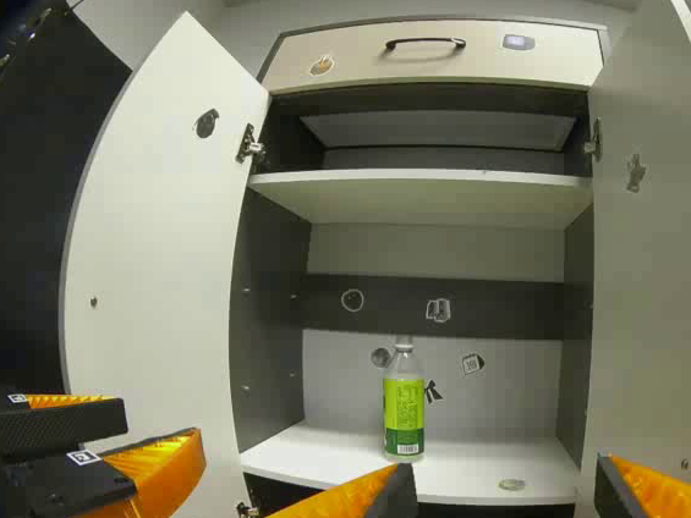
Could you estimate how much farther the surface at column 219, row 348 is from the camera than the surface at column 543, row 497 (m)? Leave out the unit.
0.14

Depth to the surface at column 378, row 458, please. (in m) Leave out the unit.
0.52

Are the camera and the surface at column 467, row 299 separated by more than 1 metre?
no

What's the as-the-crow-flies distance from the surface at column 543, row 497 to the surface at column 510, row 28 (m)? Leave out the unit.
0.75

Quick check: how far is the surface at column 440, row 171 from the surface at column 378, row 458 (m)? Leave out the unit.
0.47

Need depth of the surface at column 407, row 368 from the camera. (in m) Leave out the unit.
0.53

